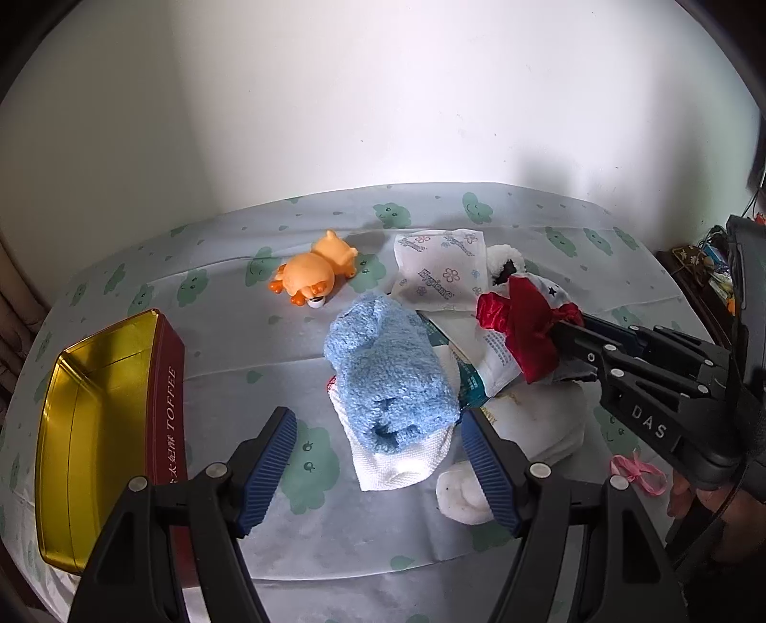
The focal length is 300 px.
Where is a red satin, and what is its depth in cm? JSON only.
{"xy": [525, 318], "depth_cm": 16.7}
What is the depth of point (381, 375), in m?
0.143
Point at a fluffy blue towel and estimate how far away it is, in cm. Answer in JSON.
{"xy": [397, 397], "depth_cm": 14.3}
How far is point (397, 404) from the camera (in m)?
0.143
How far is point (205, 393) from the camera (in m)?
0.218
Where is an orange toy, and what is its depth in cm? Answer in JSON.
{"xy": [307, 278], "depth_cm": 24.9}
